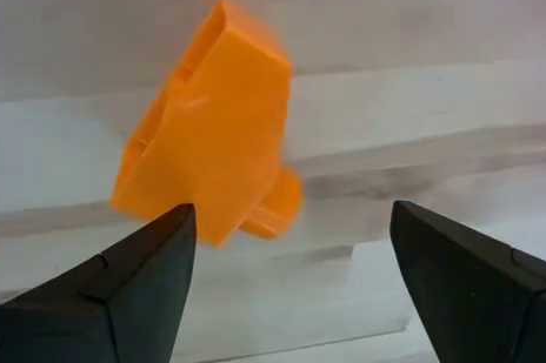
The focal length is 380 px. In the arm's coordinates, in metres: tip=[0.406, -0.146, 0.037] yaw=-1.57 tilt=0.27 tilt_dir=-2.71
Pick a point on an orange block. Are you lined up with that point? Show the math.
Orange block: pixel (215, 126)
Spot straight below the gripper: (282, 142)
Error right in the image ≈ -0.023 m
Error up in the image ≈ 0.025 m
Image right, in the arm's axes = (cos(yaw), sin(yaw)) = (cos(-1.57), sin(-1.57)) = (0.001, -1.000)
Image up, in the arm's axes = (-sin(yaw), cos(yaw)) = (1.000, 0.001)
Move = error right × image right + error up × image up = -0.023 × (0.001, -1.000) + 0.025 × (1.000, 0.001) = (0.025, 0.023) m
Target = tip + move = (0.406, -0.146) + (0.025, 0.023) = (0.431, -0.123) m
Length of the move = √(0.025² + 0.023²) = 0.034 m
Lined up (within 0.02 m)? 0.034 ≥ 0.02, so no
